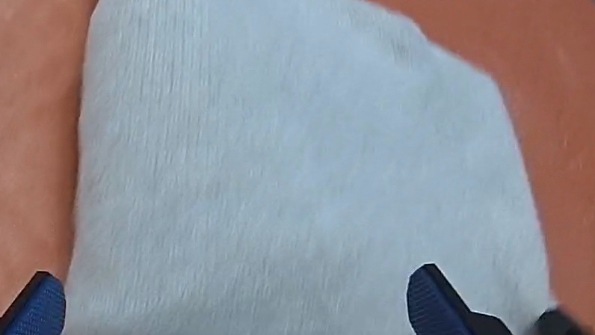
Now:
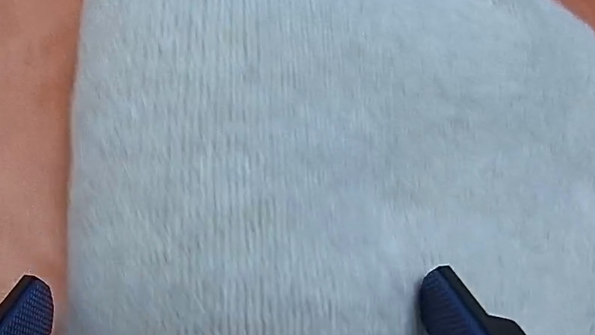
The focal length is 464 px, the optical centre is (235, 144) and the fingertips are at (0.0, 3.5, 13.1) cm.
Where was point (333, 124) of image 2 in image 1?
[271, 135]
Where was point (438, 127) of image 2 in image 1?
[351, 146]
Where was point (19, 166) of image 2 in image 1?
[22, 165]
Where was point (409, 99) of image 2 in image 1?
[326, 125]
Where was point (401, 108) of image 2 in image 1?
[320, 130]
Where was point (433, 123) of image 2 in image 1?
[347, 143]
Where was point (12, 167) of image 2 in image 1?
[16, 165]
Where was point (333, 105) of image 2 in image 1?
[272, 122]
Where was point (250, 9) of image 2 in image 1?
[213, 54]
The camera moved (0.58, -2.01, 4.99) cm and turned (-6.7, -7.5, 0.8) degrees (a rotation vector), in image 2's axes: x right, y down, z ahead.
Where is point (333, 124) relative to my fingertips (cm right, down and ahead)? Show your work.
Match in image 1: (271, 135)
Lens distortion: small
Without the rotation = (271, 135) rotated by (6.7, 7.5, -0.8) degrees = (333, 79)
Shift in y = 79 - 124 = -45 px
Pixels from centre = 79 - 144 = -65 px
Depth = (focal length * move down - pixels from centre * move ahead) / shift = (464 * (-2.01) - (-65) * 4.99) / (-45) = (-932.64 - (-324.35)) / (-45) = -608.29 / (-45) = 13.5 cm
Right of the camera = (x - centre x) * depth / focal length = (333 - 235) * 13.5 / 464 = 2.9 cm
Down from the camera = (y - centre y) * depth / focal length = (124 - 144) * 13.5 / 464 = -0.6 cm
Offset = (right, down, depth) - fingertips = (2.9, -0.6, 13.5) - (0.0, 3.5, 13.1) = (2.9, -4.1, 0.4) cm
Would the fingertips close on that exact spot? no
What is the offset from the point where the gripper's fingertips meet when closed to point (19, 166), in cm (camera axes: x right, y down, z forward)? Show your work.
Match in image 1: (22, 165)
Lens distortion: significant, but it mostly cancels in the depth
Without the rotation = (22, 165) rotated by (6.7, 7.5, -0.8) degrees = (92, 113)
Shift in x = 92 - 19 = 73 px
Pixels from centre = 92 - 235 = -143 px
Depth = (focal length * move right - pixels from centre * move ahead) / shift = (464 * 0.58 - (-143) * 4.99) / 73 = (269.12 - (-713.57)) / 73 = 982.69 / 73 = 13.5 cm
Right of the camera ~ -6.8 cm
Down from the camera ~ 0.7 cm
Offset = (right, down, depth) - fingertips = (-6.8, 0.7, 13.5) - (0.0, 3.5, 13.1) = (-6.8, -2.8, 0.4) cm
Would the fingertips close on that exact spot? no
